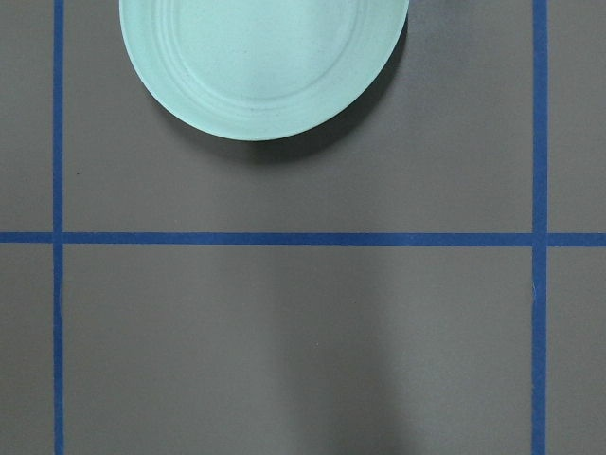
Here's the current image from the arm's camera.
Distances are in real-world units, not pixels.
[request] Tell me the distance between point (481, 153) and point (321, 93). A rough figure will do. Answer in a sentence.
[reply] It comes to 0.13 m.
[request] From where this photo was taken, how far away is point (311, 253)? A rough figure will do. Tell me briefly.
[reply] About 0.36 m from the camera.
[request] what is the distance from camera to point (145, 173) minus the distance to point (580, 150)
A rough figure will do. Tell me briefly.
[reply] Something like 0.06 m.
[request] Quick check: how far is point (332, 57) from point (580, 150)? A rough figure will do. Tell me briefly.
[reply] 0.20 m
[request] Checking: how far is point (321, 93) from my camera right now? A rough figure will do. Tell me briefly.
[reply] About 0.35 m from the camera.
[request] Estimate how far from the lens point (332, 57) is. A rough figure will do. Answer in a sentence.
[reply] Point (332, 57) sits about 0.35 m away.
[request] How far back from the lens is point (405, 228)? A rough figure will do. Answer in a sentence.
[reply] I'd estimate 0.35 m.
